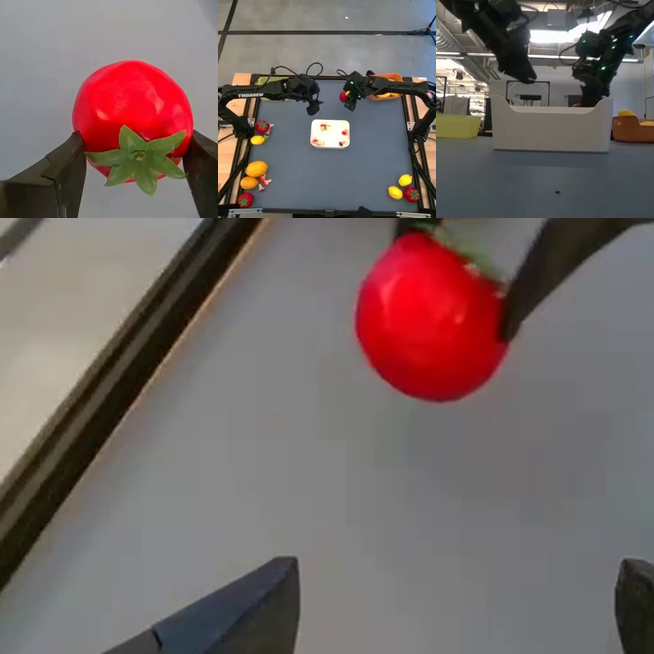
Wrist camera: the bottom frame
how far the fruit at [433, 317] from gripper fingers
Estimated at 14.0 cm.

